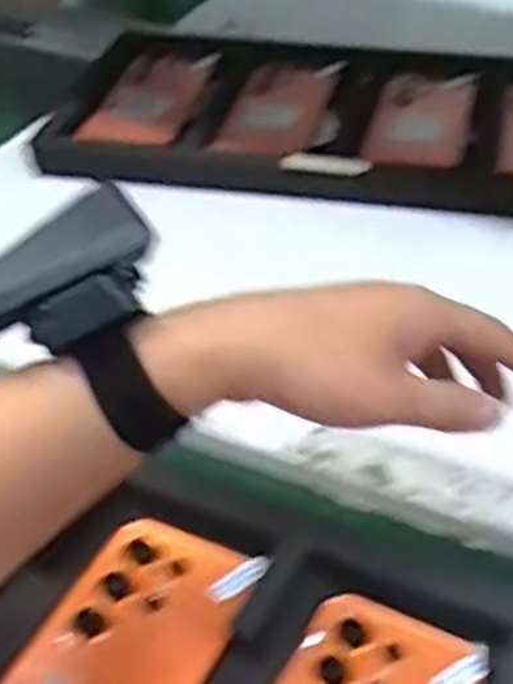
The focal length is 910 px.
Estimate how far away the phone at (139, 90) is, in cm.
79.0
